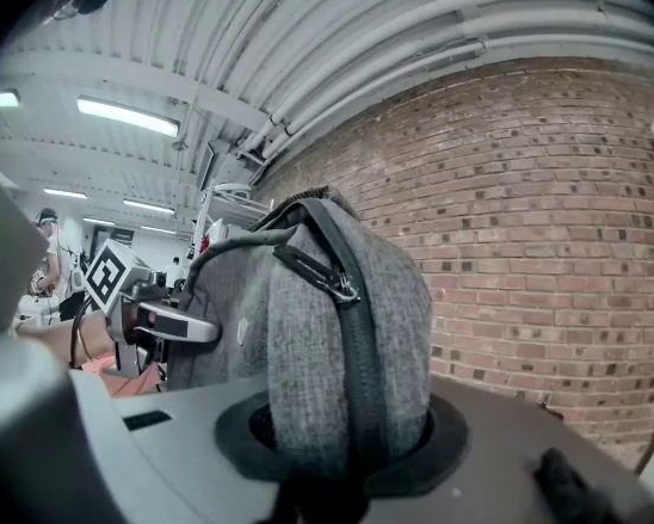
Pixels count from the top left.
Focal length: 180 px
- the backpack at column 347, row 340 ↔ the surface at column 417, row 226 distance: 83.7 centimetres
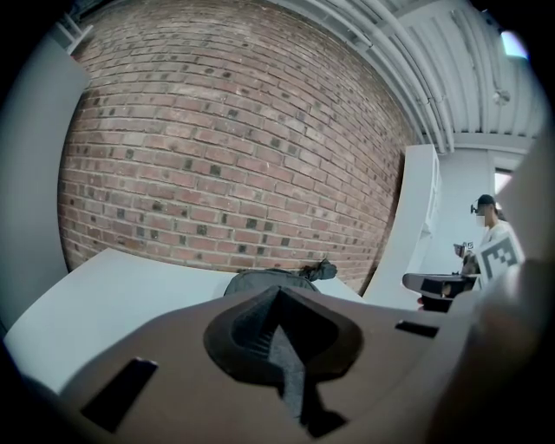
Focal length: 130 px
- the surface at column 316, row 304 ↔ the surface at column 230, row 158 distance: 52.8 centimetres
